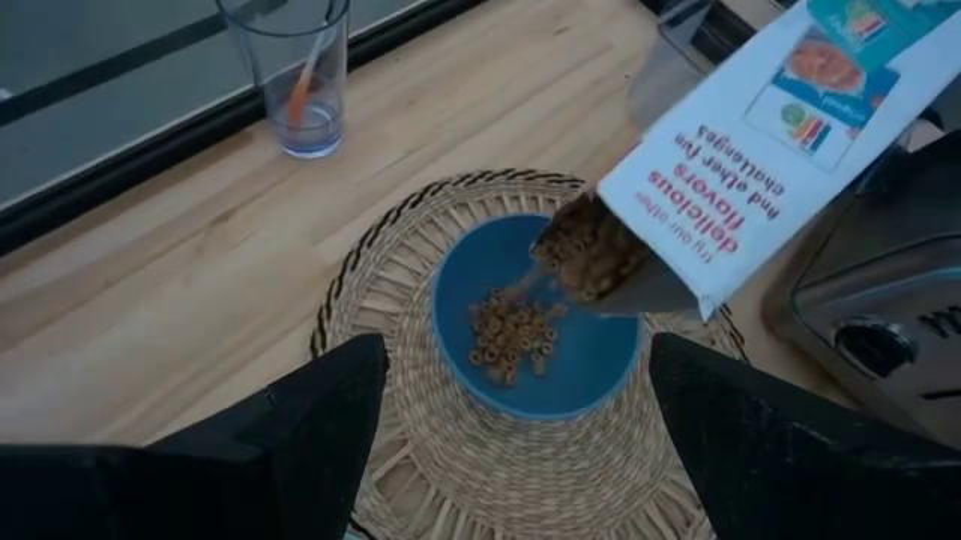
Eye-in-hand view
the small blue bowl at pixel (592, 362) lateral position vs fingertips: Right: 0.070 m.
tool tip to the small blue bowl along axis: 0.223 m.
wrist cam up-down from the tool axis to the small blue bowl: Down: 0.130 m.
